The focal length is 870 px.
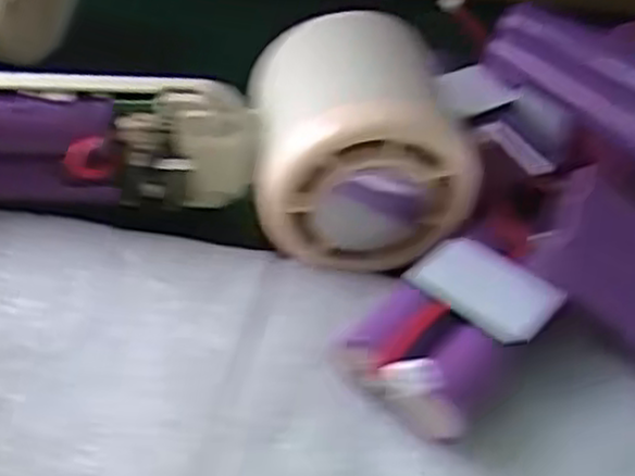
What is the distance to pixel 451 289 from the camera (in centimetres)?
21.1

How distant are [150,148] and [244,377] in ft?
0.226

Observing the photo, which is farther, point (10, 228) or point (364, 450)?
point (10, 228)

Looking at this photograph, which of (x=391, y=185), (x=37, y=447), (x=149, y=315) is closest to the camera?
(x=37, y=447)

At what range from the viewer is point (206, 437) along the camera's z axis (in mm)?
200

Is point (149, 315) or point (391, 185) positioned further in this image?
point (391, 185)

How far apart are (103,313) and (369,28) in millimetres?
111

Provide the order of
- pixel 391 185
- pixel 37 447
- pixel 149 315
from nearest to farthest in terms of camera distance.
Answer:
1. pixel 37 447
2. pixel 149 315
3. pixel 391 185

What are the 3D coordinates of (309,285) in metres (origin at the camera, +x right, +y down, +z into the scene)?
(-0.002, 0.013, 0.238)

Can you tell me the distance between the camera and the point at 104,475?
19.2 cm

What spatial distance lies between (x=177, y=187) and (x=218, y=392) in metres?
0.065

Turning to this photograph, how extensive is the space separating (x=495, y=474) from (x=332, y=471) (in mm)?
37

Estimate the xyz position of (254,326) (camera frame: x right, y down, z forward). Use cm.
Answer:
(-1.6, 2.3, 22.4)

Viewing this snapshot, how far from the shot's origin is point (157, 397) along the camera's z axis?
205mm

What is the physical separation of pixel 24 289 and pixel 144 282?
0.102 feet

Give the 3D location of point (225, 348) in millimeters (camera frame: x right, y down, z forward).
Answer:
(-23, 28, 218)

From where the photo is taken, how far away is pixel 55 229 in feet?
0.800

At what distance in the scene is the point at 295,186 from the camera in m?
0.226

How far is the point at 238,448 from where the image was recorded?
7.84 inches

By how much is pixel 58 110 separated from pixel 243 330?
7.7 centimetres

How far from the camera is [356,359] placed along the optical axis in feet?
0.675

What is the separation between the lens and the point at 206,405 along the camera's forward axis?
0.673ft

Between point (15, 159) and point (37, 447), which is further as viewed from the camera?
point (15, 159)
